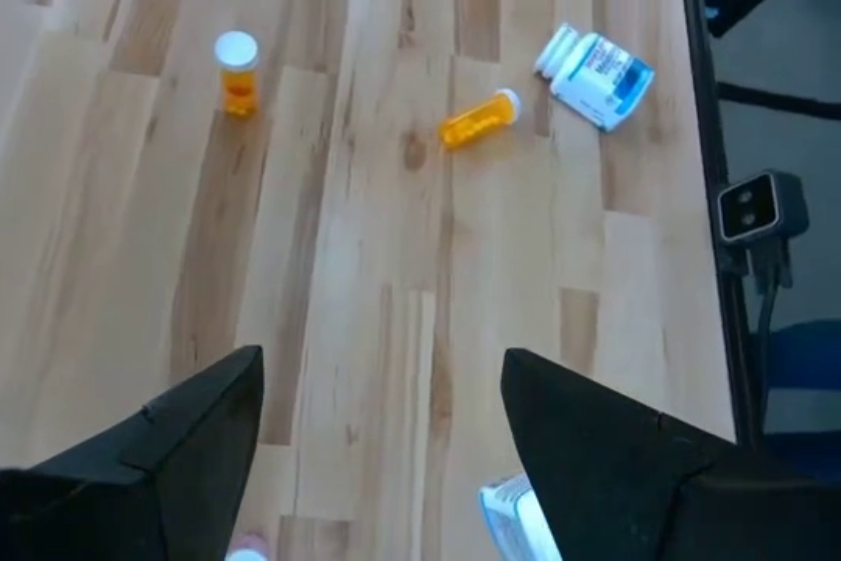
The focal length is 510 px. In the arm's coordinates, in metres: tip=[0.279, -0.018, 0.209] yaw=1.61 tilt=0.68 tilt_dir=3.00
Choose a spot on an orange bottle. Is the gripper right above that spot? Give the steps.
Orange bottle: pixel (235, 49)
Going straight down, the gripper lands at: (315, 423)
Offset right in the image: about -0.059 m
Offset up in the image: about 0.225 m
Image right, in the arm's axes = (cos(yaw), sin(yaw)) = (cos(1.61), sin(1.61)) = (-0.039, 0.999)
Image up, in the arm's axes = (-sin(yaw), cos(yaw)) = (-0.999, -0.039)
Move = offset right * image right + offset up * image up = -0.059 * (-0.039, 0.999) + 0.225 * (-0.999, -0.039) = (-0.222, -0.068) m
Goal = tip + move = (0.279, -0.018) + (-0.222, -0.068) = (0.057, -0.086) m
Distance to move = sqrt((-0.222)^2 + (-0.068)^2) = 0.232 m
Lined up (within 0.02 m)? 0.232 >= 0.02, so no
